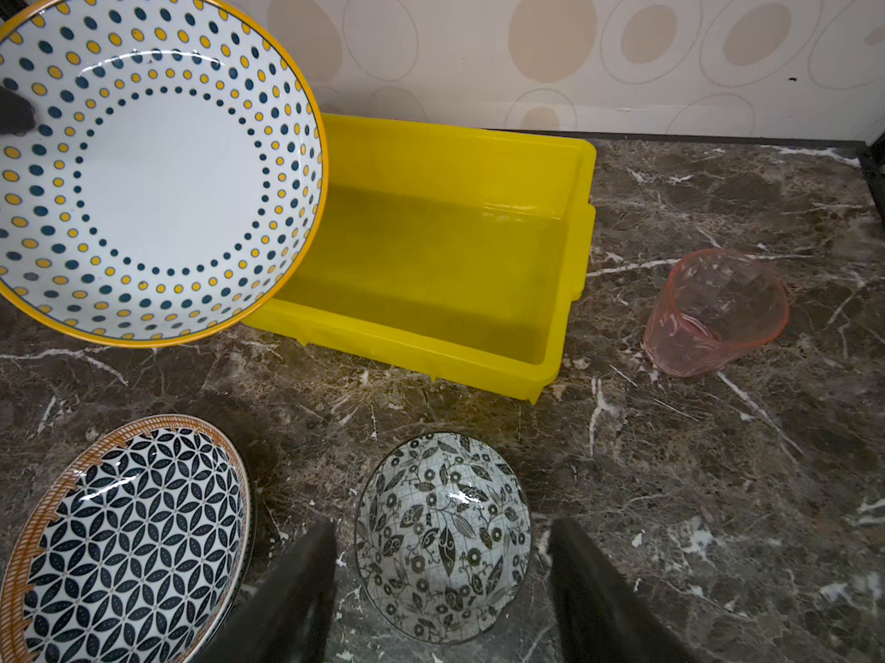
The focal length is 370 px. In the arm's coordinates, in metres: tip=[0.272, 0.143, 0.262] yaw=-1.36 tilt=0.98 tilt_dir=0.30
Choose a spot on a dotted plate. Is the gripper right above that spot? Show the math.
Dotted plate: at (135, 219)
Going straight down, the gripper lands at: (478, 544)
Gap right in the image ≈ -0.203 m
Gap up in the image ≈ 0.173 m
Image right, in the arm's axes = (cos(yaw), sin(yaw)) = (cos(-1.36), sin(-1.36)) = (0.209, -0.978)
Image up, in the arm's axes = (-sin(yaw), cos(yaw)) = (0.978, 0.209)
Move = gap right × image right + gap up × image up = -0.203 × (0.209, -0.978) + 0.173 × (0.978, 0.209) = (0.127, 0.235) m
Goal = tip + move = (0.272, 0.143) + (0.127, 0.235) = (0.399, 0.378) m
Distance to move = √(0.127² + 0.235²) = 0.267 m
Lined up (within 0.02 m)? 0.267 ≥ 0.02, so no
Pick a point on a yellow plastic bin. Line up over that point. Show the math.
Yellow plastic bin: at (438, 279)
Going straight down, the gripper lands at: (478, 544)
Gap right in the image ≈ -0.034 m
Gap up in the image ≈ 0.250 m
Image right, in the arm's axes = (cos(yaw), sin(yaw)) = (cos(-1.36), sin(-1.36)) = (0.209, -0.978)
Image up, in the arm's axes = (-sin(yaw), cos(yaw)) = (0.978, 0.209)
Move = gap right × image right + gap up × image up = -0.034 × (0.209, -0.978) + 0.250 × (0.978, 0.209) = (0.237, 0.086) m
Goal = tip + move = (0.272, 0.143) + (0.237, 0.086) = (0.509, 0.229) m
Distance to move = √(0.237² + 0.086²) = 0.252 m
Lined up already (within 0.02 m)? 0.252 ≥ 0.02, so no
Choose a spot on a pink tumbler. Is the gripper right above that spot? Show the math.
Pink tumbler: at (688, 335)
Going straight down, the gripper lands at: (478, 544)
Gap right in the image ≈ 0.171 m
Gap up in the image ≈ 0.131 m
Image right, in the arm's axes = (cos(yaw), sin(yaw)) = (cos(-1.36), sin(-1.36)) = (0.209, -0.978)
Image up, in the arm's axes = (-sin(yaw), cos(yaw)) = (0.978, 0.209)
Move = gap right × image right + gap up × image up = 0.171 × (0.209, -0.978) + 0.131 × (0.978, 0.209) = (0.164, -0.140) m
Goal = tip + move = (0.272, 0.143) + (0.164, -0.140) = (0.436, 0.003) m
Distance to move = √(0.164² + (-0.140)²) = 0.216 m
Lined up (within 0.02 m)? 0.216 ≥ 0.02, so no
